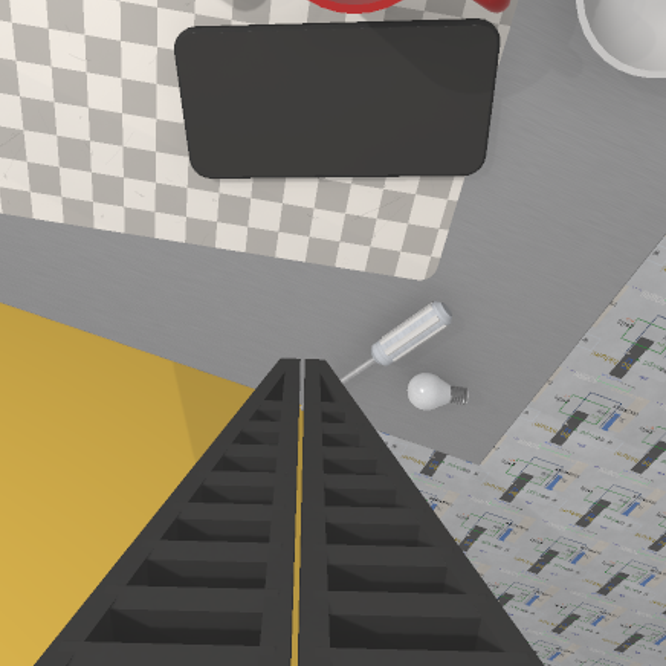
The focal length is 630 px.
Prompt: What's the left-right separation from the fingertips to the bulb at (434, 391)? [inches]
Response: right: 3.1

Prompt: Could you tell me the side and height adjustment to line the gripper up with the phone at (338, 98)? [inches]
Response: right: 0.6 and up: 1.3

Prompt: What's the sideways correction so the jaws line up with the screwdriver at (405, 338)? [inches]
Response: right: 2.3

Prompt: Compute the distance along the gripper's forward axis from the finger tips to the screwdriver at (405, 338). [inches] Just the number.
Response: 8.8

